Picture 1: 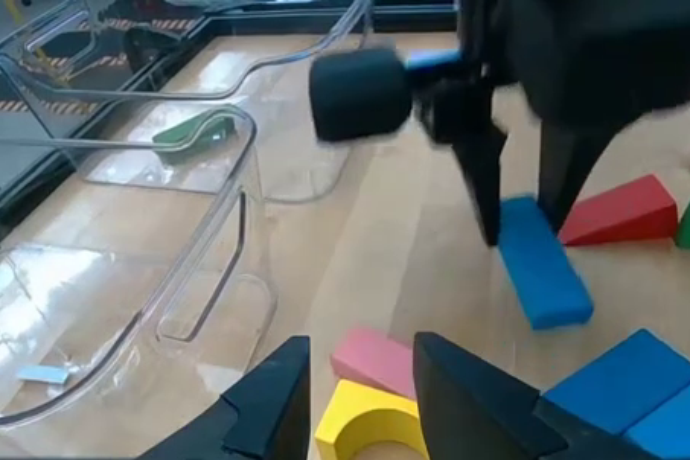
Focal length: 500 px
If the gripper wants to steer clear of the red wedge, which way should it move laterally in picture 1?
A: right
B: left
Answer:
B
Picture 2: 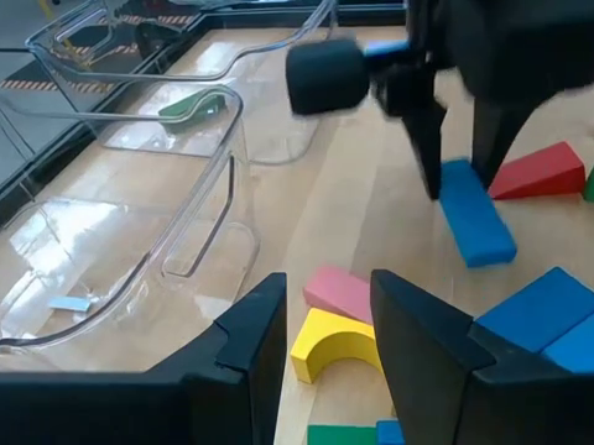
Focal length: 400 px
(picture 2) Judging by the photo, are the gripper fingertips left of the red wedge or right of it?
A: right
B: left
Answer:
B
